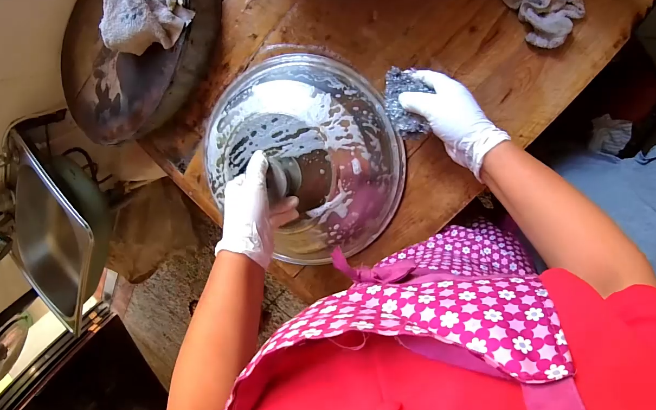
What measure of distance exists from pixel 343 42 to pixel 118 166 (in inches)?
34.06

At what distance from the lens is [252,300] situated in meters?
0.327

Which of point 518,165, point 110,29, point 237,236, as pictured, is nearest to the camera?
point 518,165

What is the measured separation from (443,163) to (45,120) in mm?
923

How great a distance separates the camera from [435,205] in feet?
1.534

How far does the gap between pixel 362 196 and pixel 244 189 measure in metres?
0.157

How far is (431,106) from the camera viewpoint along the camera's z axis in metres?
0.332

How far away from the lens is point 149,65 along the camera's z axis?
1.491 feet

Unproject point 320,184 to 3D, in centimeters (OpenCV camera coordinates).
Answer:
(-1.0, -2.6, 43.0)

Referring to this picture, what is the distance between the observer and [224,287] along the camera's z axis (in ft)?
1.010

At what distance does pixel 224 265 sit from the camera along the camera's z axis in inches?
12.65

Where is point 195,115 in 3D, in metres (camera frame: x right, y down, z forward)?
(-0.233, -0.161, 0.543)

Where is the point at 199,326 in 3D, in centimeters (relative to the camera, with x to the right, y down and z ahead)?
(-12.7, 11.5, 29.2)

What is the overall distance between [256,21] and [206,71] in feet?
0.389

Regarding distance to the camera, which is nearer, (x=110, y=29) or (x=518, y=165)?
(x=518, y=165)

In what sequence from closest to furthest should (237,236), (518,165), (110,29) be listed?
(518,165)
(237,236)
(110,29)

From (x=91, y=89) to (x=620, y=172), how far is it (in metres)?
0.920

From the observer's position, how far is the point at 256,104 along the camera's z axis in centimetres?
43.7

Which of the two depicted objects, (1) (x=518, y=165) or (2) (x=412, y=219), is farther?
(2) (x=412, y=219)

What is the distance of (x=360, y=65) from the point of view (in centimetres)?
44.0

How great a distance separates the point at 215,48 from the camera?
495mm

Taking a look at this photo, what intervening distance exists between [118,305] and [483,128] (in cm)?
244.9
